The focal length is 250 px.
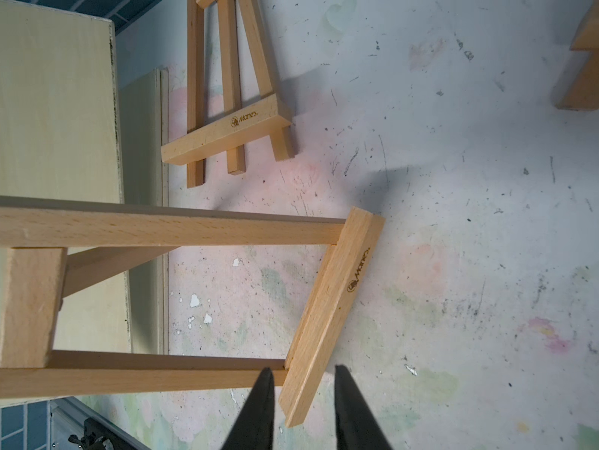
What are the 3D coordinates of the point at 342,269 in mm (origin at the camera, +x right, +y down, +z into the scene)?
(35, 35, 208)

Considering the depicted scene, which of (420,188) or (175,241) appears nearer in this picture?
(175,241)

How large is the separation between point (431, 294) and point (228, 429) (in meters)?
0.31

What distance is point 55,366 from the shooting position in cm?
13.4

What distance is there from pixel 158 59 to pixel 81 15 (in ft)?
0.47

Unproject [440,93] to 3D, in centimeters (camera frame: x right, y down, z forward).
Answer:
(12.5, -10.8, 22.9)

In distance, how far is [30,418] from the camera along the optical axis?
1.916ft

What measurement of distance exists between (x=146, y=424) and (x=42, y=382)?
1.323 ft

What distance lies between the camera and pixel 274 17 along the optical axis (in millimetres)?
325

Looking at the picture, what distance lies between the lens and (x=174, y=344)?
394 millimetres

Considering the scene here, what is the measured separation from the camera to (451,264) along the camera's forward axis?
0.714ft

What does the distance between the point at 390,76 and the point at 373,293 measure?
0.648 feet

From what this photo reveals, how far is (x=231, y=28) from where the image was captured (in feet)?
1.11

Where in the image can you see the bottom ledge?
(336, 296)

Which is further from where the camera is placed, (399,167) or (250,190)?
(250,190)

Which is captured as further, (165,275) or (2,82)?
(165,275)

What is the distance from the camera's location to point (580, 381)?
17.7cm

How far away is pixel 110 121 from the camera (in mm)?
325
